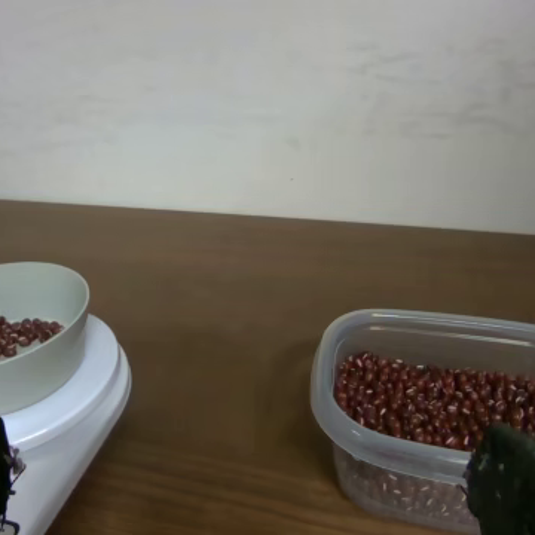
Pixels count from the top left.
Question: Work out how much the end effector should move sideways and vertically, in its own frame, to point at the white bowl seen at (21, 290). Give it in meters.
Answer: It's 0.165 meters to the left and 0.089 meters down.

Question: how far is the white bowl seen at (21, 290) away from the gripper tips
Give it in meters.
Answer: Roughly 0.302 meters.

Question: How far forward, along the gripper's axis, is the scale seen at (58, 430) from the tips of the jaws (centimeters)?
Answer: That'd be 14.2 centimeters.

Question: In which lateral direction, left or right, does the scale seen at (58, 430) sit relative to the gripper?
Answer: Left, no doubt.

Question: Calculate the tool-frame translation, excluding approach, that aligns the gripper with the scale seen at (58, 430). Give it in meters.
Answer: The sideways and vertical offset from the gripper's axis to the scale seen at (58, 430) is 0.110 meters to the left and 0.131 meters down.

